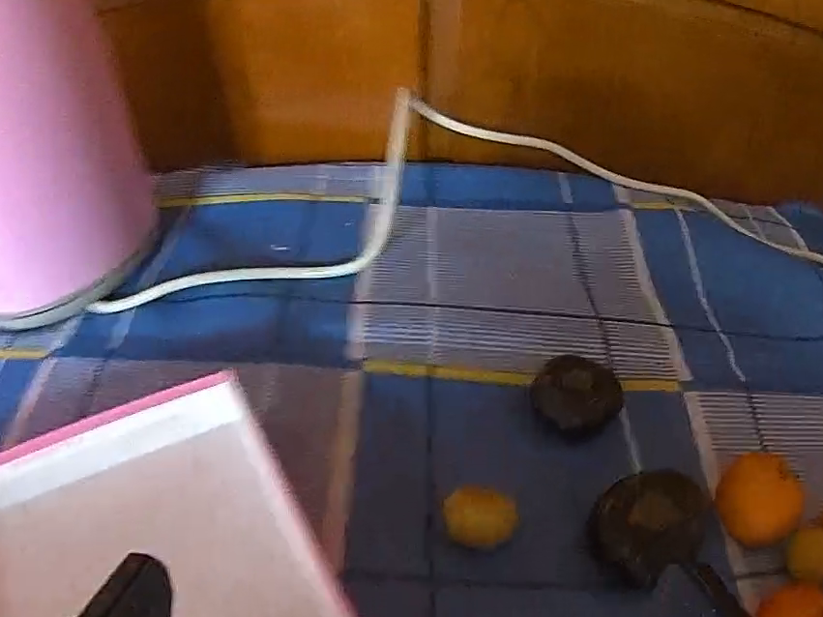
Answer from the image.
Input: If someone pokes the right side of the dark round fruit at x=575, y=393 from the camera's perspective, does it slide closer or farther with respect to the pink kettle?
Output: closer
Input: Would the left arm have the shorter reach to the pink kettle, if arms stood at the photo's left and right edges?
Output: yes
